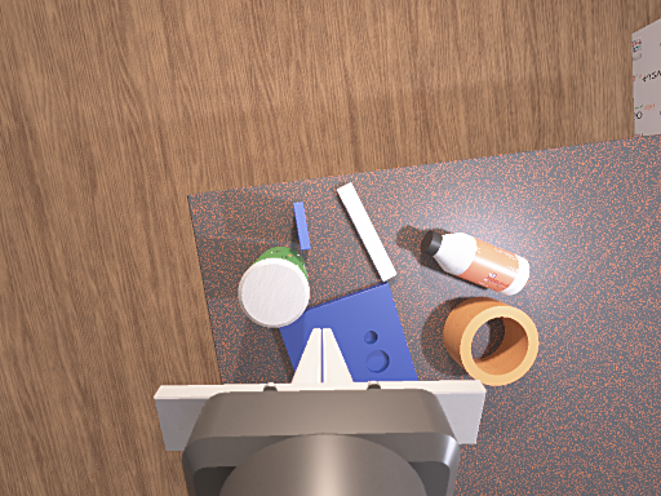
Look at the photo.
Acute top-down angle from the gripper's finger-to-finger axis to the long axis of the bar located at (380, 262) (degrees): 63 deg
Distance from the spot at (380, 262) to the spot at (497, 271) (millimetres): 140 mm
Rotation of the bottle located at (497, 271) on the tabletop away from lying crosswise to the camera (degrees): 22 deg
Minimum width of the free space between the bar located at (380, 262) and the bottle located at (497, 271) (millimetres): 40 mm
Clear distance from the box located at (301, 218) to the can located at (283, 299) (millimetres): 11 mm
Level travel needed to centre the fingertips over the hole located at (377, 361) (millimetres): 163 mm
